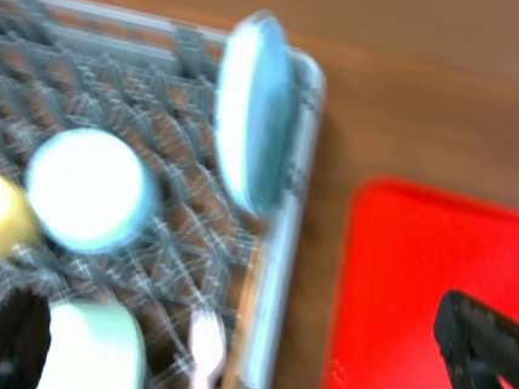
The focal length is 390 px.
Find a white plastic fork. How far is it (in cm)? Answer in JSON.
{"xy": [208, 334], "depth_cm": 33.2}
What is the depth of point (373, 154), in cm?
49.7
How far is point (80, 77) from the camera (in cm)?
46.7
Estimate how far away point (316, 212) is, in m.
0.459
